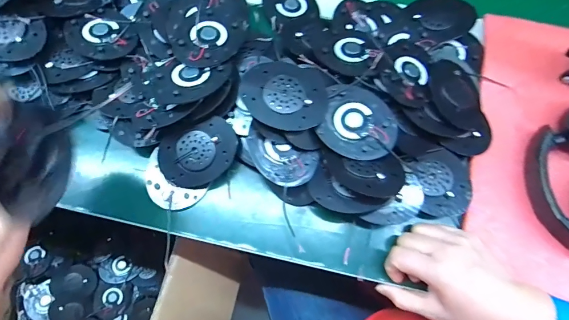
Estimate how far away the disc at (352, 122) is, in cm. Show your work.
Edges: (315, 130), (398, 130)
True span ~ 8.1 cm
Apparent span = 398 - 315 = 83 px
Focal length ~ 340 px
Distance from the camera = focal length * true span / apparent span = 340 * 8.1 / 83 = 33.2 cm
